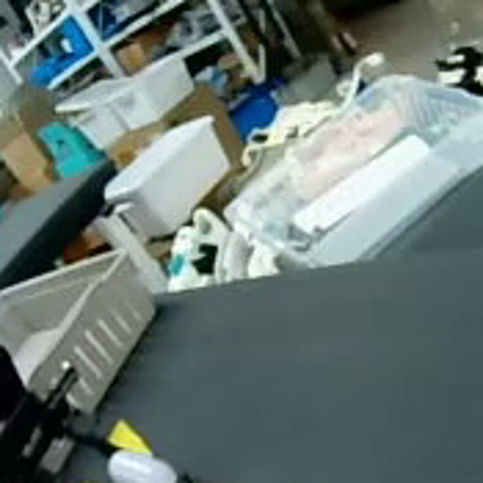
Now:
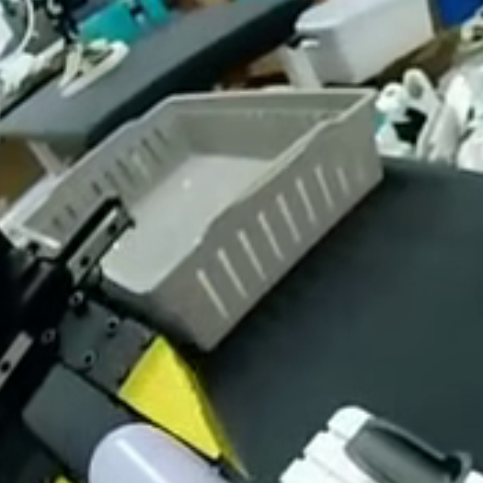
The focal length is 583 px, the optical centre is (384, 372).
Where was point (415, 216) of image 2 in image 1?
[184, 332]
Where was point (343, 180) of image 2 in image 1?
[123, 323]
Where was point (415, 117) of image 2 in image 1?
[208, 250]
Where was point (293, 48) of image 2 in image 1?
[107, 216]
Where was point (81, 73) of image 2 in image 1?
out of view
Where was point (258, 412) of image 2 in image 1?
out of view
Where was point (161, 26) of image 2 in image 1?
out of view
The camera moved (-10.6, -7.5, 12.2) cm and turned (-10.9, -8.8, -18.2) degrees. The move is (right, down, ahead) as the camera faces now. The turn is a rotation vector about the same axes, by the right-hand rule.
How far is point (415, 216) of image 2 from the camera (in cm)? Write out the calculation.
In image 1: (184, 332)
Lens distortion: too large to triangulate
Depth ≈ 43.2 cm
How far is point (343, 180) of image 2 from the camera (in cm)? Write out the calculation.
In image 1: (123, 323)
Lens distortion: too large to triangulate
Depth ≈ 44.6 cm
